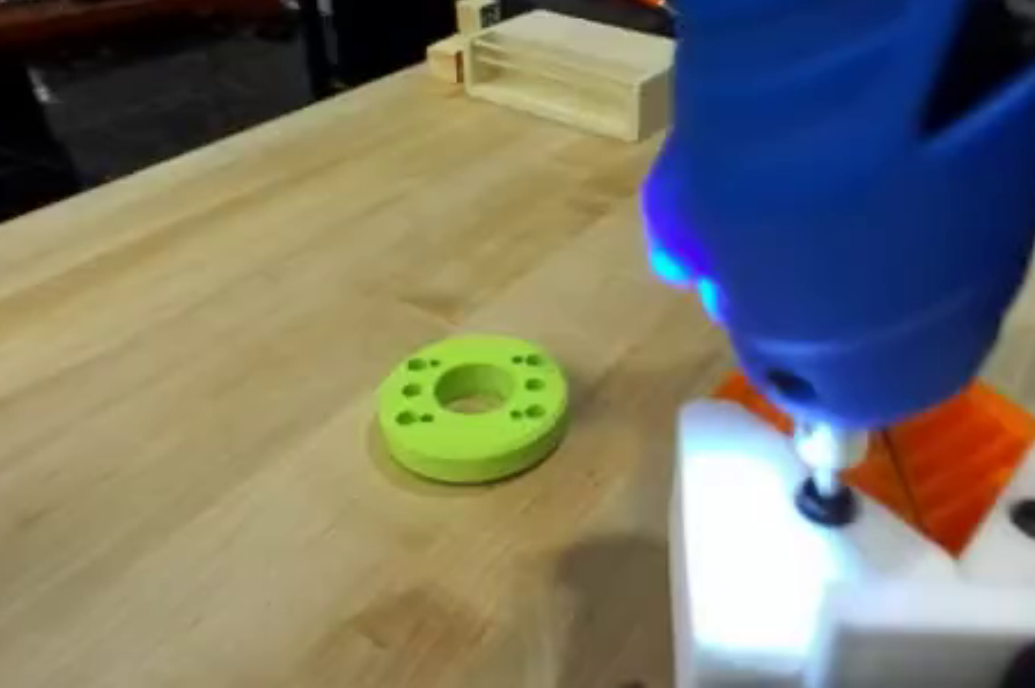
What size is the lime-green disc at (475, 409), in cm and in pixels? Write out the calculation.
Physical size ≈ 8.4 cm
Edge pixels: (379, 409), (565, 409)
Apparent size = 565 - 379 = 186 px
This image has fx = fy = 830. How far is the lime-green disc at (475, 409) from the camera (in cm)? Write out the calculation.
Distance from the camera = focal length · physical size / apparent size = 830 · 8.4 / 186 = 37.5 cm
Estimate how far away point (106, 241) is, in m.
0.525
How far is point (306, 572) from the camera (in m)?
0.329
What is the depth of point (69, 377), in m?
0.419
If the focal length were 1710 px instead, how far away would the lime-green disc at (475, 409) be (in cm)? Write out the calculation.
Distance from the camera = focal length · physical size / apparent size = 1710 · 8.4 / 186 = 77.2 cm
